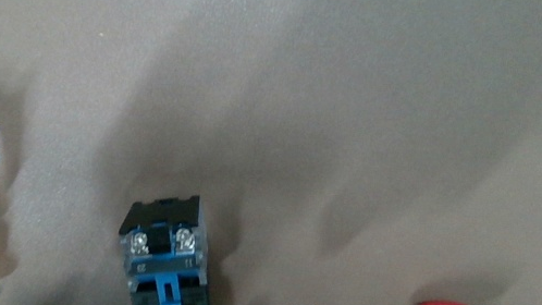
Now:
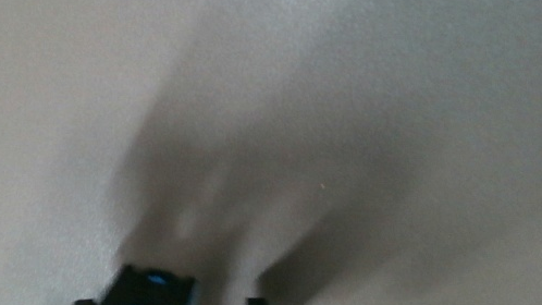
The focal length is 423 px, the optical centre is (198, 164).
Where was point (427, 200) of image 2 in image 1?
[183, 50]
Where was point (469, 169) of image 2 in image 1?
[214, 21]
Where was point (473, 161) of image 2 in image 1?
[217, 15]
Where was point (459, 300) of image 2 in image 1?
[215, 140]
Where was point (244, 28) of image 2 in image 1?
out of view
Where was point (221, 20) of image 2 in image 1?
out of view
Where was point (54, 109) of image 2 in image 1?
out of view
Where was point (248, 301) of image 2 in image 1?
on the gripper
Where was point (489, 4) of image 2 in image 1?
out of view
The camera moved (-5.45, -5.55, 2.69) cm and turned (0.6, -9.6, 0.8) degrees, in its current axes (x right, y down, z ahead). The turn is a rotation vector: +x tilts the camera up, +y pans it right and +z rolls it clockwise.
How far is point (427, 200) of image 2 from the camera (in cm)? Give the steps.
Same point in image 1: (183, 50)
Lens distortion: small
Without the rotation = (183, 50) rotated by (-0.6, 9.6, -0.8) degrees = (253, 54)
Disparity in x = 253 - 427 = -174 px
Pixels from centre = 253 - 198 = 55 px
Depth = (focal length · move right - pixels from centre · move ahead) / disparity = (423 · (-5.45) - 55 · 2.69) / (-174) = (-2305.35 - 147.95) / (-174) = -2453.3 / (-174) = 14.1 cm
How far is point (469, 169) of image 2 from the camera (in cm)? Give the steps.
Same point in image 1: (214, 21)
Lens distortion: small
Without the rotation = (214, 21) rotated by (-0.6, 9.6, -0.8) degrees = (284, 22)
Disparity in x = 284 - 469 = -185 px
Pixels from centre = 284 - 198 = 86 px
Depth = (focal length · move right - pixels from centre · move ahead) / disparity = (423 · (-5.45) - 86 · 2.69) / (-185) = (-2305.35 - 231.34) / (-185) = -2536.69 / (-185) = 13.7 cm
